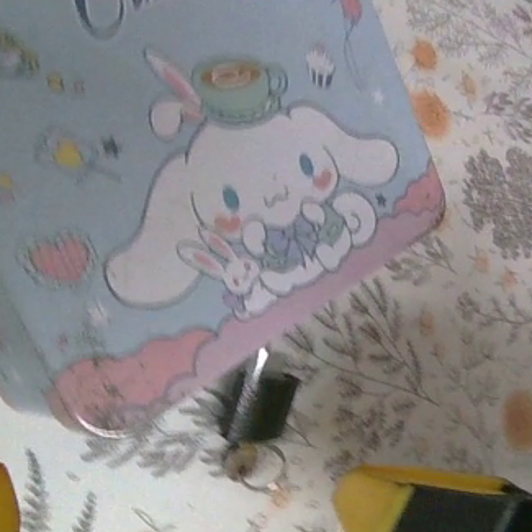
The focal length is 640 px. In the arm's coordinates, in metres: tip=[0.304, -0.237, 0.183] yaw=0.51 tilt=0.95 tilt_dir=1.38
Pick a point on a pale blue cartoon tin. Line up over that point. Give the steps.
Pale blue cartoon tin: at (149, 146)
Where the gripper would land: (3, 440)
Gap right in the image ≈ 0.011 m
Gap up in the image ≈ 0.085 m
Image right, in the arm's axes = (cos(yaw), sin(yaw)) = (cos(0.51), sin(0.51)) = (0.873, 0.488)
Image up, in the arm's axes = (-sin(yaw), cos(yaw)) = (-0.488, 0.873)
Move = gap right × image right + gap up × image up = 0.011 × (0.873, 0.488) + 0.085 × (-0.488, 0.873) = (-0.032, 0.080) m
Goal = tip + move = (0.304, -0.237) + (-0.032, 0.080) = (0.272, -0.157) m
Distance to move = √((-0.032)² + 0.080²) = 0.086 m
Already lined up (within 0.02 m)? 0.086 ≥ 0.02, so no
